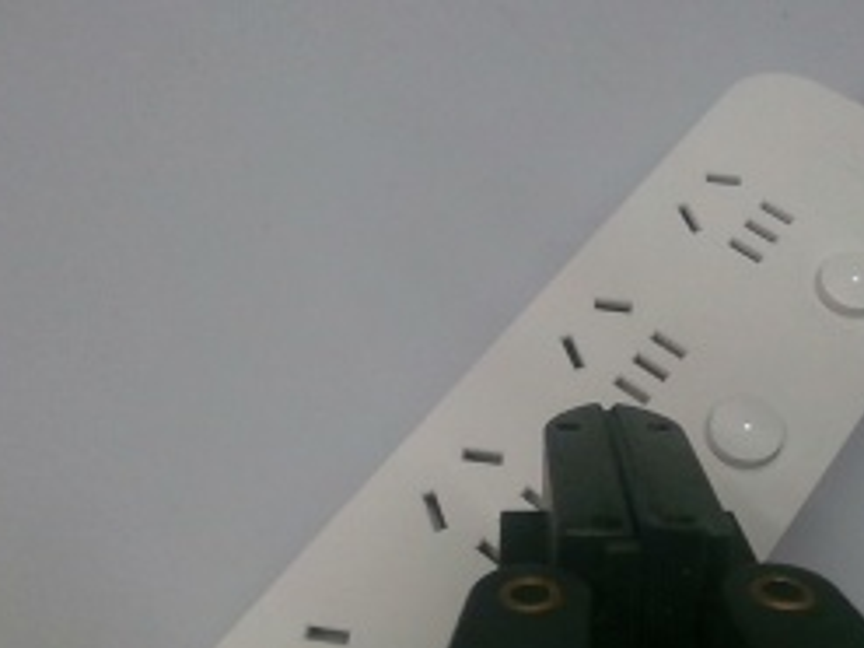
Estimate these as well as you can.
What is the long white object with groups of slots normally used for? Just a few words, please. Plugging in electrical devices
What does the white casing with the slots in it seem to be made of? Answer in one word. Plastic
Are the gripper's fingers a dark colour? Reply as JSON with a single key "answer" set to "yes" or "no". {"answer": "yes"}
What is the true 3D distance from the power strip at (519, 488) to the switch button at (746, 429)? Approx. 0.045 metres.
